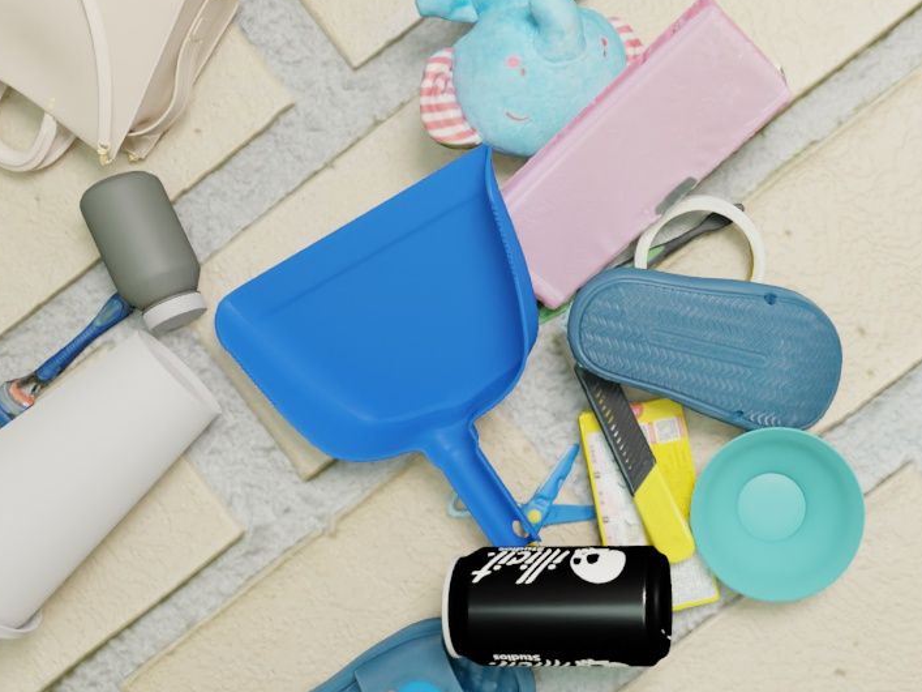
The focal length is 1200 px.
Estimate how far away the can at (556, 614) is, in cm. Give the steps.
Endpoints: (441, 605), (672, 605)
Real size ≈ 15.7 cm
Size in pixels = 672 − 441 = 231 px
Depth = focal length × real size / size in pixels = 1200 × 15.7 / 231 = 81.6 cm
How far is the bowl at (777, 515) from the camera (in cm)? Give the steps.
Endpoints: (690, 514), (865, 514)
Real size ≈ 12.5 cm
Size in pixels = 865 − 690 = 175 px
Depth = focal length × real size / size in pixels = 1200 × 12.5 / 175 = 85.7 cm
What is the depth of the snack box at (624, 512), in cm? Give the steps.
Endpoints: (635, 404), (676, 610)
Real size ≈ 15.2 cm
Size in pixels = √((676 − 635)² + (610 − 404)²) = 210 px
Depth = focal length × real size / size in pixels = 1200 × 15.2 / 210 = 86.9 cm
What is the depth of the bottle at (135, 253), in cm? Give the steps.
Endpoints: (109, 176), (180, 327)
Real size ≈ 12.0 cm
Size in pixels = √((180 − 109)² + (327 − 176)²) = 167 px
Depth = focal length × real size / size in pixels = 1200 × 12.0 / 167 = 86.2 cm
